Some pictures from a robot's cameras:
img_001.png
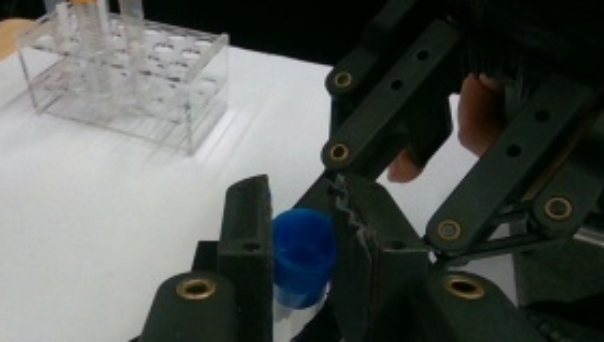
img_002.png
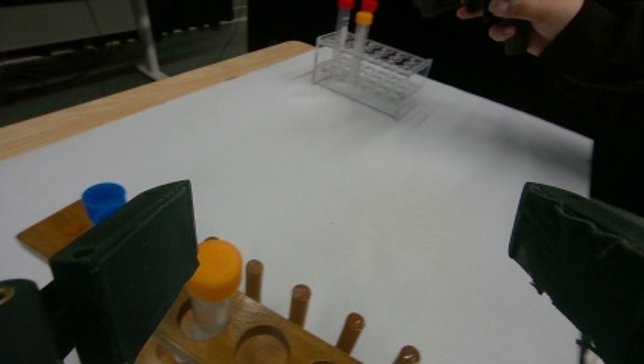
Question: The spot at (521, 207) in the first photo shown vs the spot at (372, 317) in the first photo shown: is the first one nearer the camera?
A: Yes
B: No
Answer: B: No

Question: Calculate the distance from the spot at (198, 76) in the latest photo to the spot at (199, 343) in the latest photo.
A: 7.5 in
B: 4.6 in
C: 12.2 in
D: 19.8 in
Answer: D: 19.8 in

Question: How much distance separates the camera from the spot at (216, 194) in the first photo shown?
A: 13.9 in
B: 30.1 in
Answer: A: 13.9 in

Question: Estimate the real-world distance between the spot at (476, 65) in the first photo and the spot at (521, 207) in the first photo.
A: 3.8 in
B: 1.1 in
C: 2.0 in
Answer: C: 2.0 in

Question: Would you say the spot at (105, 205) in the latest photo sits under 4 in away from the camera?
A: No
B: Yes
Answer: A: No

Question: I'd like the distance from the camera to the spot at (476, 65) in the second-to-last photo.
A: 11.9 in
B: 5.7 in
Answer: B: 5.7 in

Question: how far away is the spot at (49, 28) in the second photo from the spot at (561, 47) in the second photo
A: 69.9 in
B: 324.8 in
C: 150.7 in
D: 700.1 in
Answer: A: 69.9 in

